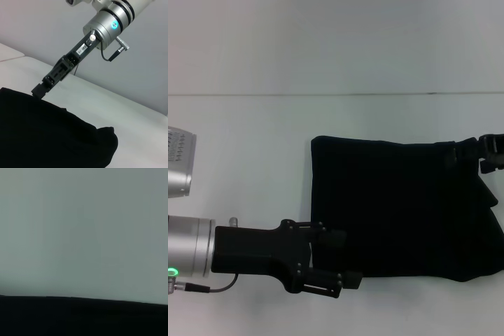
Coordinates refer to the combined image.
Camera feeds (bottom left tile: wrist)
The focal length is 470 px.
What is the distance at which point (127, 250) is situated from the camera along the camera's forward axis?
1.053 ft

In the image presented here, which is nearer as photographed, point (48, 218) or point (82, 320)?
point (82, 320)

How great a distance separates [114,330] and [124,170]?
0.13 m

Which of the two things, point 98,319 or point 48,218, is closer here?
point 98,319

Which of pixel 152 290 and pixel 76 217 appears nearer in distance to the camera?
pixel 152 290

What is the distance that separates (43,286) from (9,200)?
96 mm

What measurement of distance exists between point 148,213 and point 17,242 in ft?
0.35

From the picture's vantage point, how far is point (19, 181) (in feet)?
1.31

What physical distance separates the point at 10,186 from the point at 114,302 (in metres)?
0.16

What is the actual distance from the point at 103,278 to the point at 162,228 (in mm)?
51

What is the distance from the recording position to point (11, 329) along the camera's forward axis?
0.31 meters

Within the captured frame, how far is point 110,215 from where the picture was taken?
0.34 meters

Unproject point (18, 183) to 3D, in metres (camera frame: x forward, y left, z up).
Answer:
(0.399, 0.056, 0.058)

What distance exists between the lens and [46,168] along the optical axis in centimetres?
39.3

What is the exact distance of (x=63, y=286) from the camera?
329 mm

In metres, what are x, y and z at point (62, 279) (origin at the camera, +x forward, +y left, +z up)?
(0.332, 0.016, -0.019)

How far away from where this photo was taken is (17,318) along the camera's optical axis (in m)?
0.32

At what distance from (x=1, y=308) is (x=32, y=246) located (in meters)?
0.06

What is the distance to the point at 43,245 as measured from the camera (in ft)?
1.16

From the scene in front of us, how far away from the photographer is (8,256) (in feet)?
1.19

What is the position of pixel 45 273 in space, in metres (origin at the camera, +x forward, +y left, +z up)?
(0.341, 0.028, -0.015)
